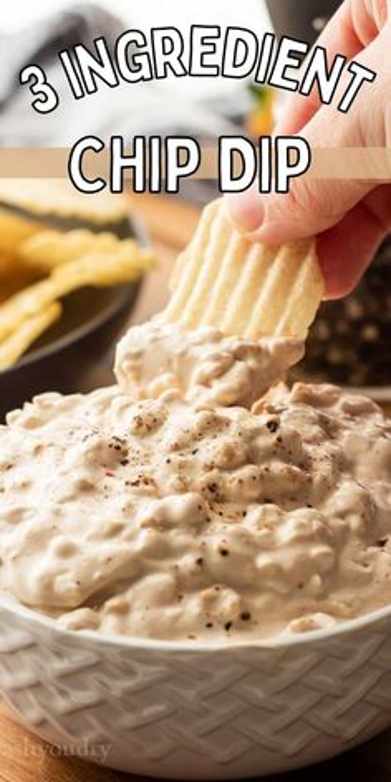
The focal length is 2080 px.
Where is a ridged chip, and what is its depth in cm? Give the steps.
Pixel: (244, 282)
Endpoints: (174, 270), (322, 295)
Apparent size = √((322 − 174)² + (295 − 270)²) = 150 px
True size ≈ 4.4 cm
Distance = focal length × true size ÷ apparent size = 2080 × 4.4 ÷ 150 = 61.0 cm
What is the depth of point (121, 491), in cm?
53.8
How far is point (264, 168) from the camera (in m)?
0.634
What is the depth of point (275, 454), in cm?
54.8
